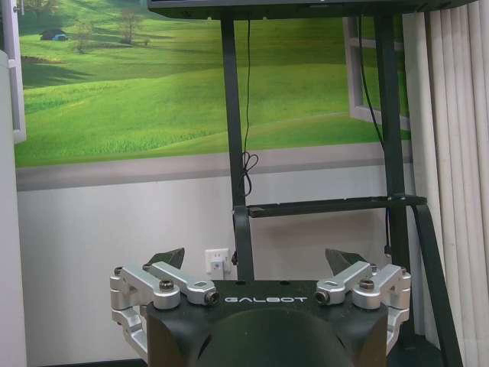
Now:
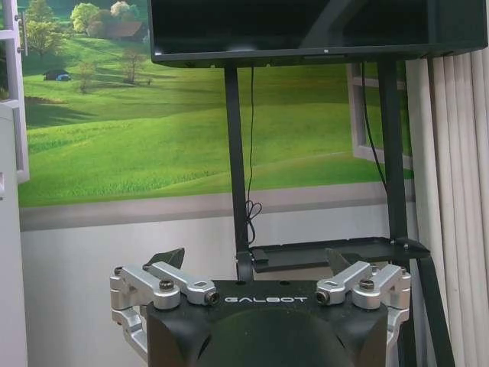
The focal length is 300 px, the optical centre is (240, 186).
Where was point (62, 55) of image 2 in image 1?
[58, 15]
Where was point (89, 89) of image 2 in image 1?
[86, 49]
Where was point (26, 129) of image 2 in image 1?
[23, 89]
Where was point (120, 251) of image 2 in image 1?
[117, 211]
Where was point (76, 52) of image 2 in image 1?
[72, 12]
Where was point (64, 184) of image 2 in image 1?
[61, 144]
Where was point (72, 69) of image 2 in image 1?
[69, 29]
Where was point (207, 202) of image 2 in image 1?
[204, 162]
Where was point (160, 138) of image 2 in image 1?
[157, 98]
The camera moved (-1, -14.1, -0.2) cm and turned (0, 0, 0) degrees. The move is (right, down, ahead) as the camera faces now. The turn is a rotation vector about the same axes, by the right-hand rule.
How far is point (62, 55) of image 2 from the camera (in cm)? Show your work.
Match in image 1: (58, 15)
Lens distortion: small
Corrected for the turn = (58, 15) rotated by (0, 0, 0) degrees = (58, 15)
Disparity in y = 15 − 55 = -40 px
Pixels from centre = 15 − 186 = -171 px
Depth = (focal length × move down − pixels from centre × move ahead) / disparity = (300 × (-14.1) − (-171) × (-0.2)) / (-40) = (-4230 − 34.2) / (-40) = -4264.2 / (-40) = 106.6 cm
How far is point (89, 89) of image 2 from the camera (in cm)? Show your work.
Match in image 1: (86, 49)
Lens distortion: small
Corrected for the turn = (86, 49) rotated by (0, 0, 0) degrees = (86, 49)
Disparity in y = 49 − 89 = -40 px
Pixels from centre = 49 − 186 = -137 px
Depth = (focal length × move down − pixels from centre × move ahead) / disparity = (300 × (-14.1) − (-137) × (-0.2)) / (-40) = (-4230 − 27.4) / (-40) = -4257.4 / (-40) = 106.4 cm
